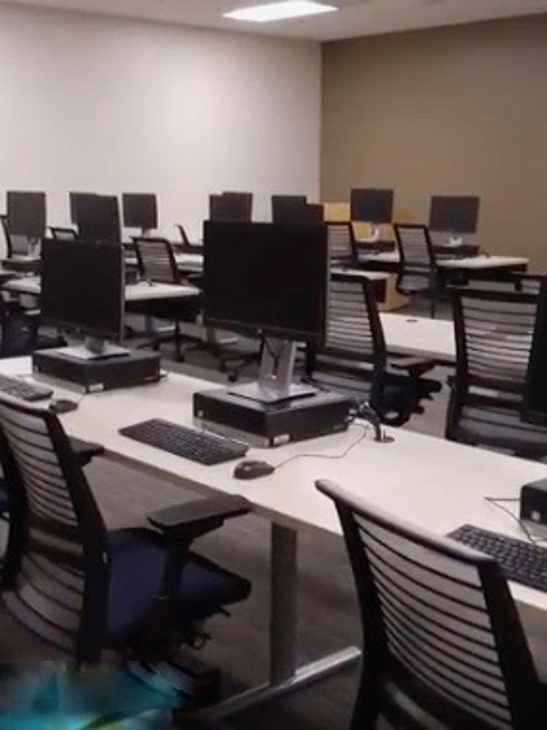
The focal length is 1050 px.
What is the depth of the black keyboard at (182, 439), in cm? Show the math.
Opposite edges: (132, 424), (238, 459)
True size ≈ 30.0 cm
Size in the image = √((238 − 132)² + (459 − 424)²) = 112 px
Distance = focal length × true size / size in the image = 1050 × 30.0 / 112 = 281.2 cm
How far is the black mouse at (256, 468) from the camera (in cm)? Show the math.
Opposite edges: (233, 469), (276, 469)
True size ≈ 10.5 cm
Size in the image = 276 − 233 = 43 px
Distance = focal length × true size / size in the image = 1050 × 10.5 / 43 = 256.4 cm
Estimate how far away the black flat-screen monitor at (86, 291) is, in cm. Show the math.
Opposite edges: (83, 240), (83, 336)
True size ≈ 32.7 cm
Size in the image = 336 − 240 = 96 px
Distance = focal length × true size / size in the image = 1050 × 32.7 / 96 = 357.7 cm
